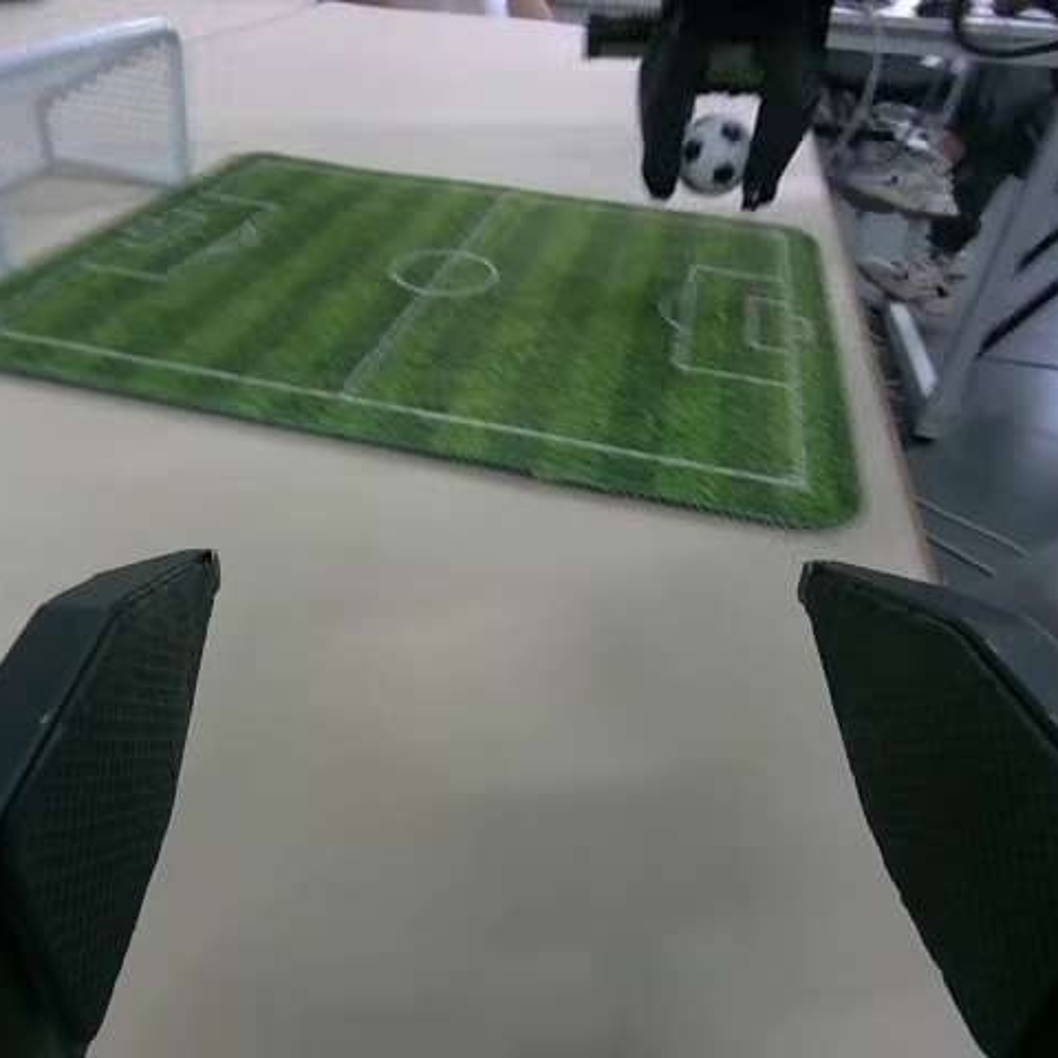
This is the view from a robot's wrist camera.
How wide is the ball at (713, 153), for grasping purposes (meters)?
My estimate is 0.020 meters.
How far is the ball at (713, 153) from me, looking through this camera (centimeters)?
About 28.5 centimeters from the camera.
